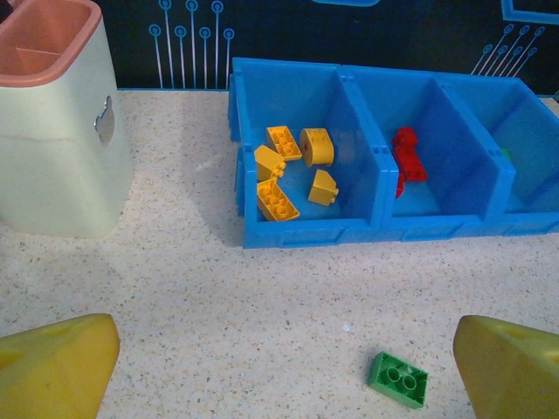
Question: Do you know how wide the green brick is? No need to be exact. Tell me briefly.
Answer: roughly 0.04 metres

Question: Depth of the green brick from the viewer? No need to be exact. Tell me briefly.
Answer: About 0.32 metres.

